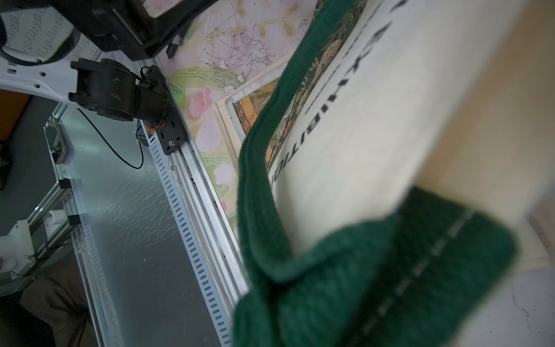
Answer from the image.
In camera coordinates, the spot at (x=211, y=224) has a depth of 0.396 metres.
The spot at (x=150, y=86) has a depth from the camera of 0.451 metres.
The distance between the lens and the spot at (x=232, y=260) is 0.375 metres.
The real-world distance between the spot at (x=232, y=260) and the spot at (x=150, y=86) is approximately 0.408 metres.
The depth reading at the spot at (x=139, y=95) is 0.385 metres.
